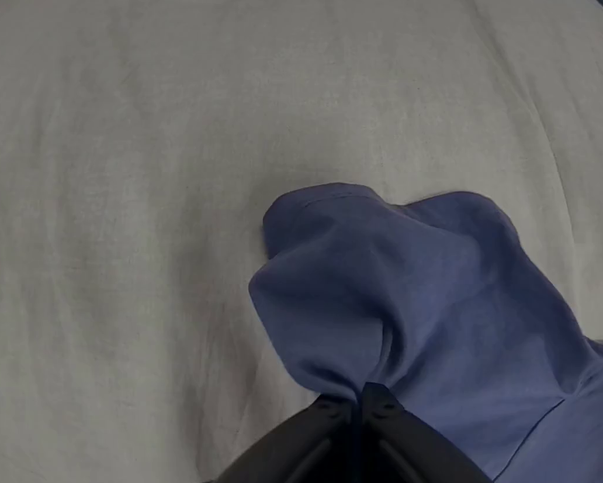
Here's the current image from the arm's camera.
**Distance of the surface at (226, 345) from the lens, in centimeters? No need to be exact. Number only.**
16

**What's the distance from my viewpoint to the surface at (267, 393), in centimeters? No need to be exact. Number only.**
16

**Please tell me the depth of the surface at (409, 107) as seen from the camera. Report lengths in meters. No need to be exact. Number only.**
0.22

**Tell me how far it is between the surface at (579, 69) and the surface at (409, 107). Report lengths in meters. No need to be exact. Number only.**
0.29

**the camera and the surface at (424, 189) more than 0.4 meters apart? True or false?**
False

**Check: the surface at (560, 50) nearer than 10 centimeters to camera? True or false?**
False

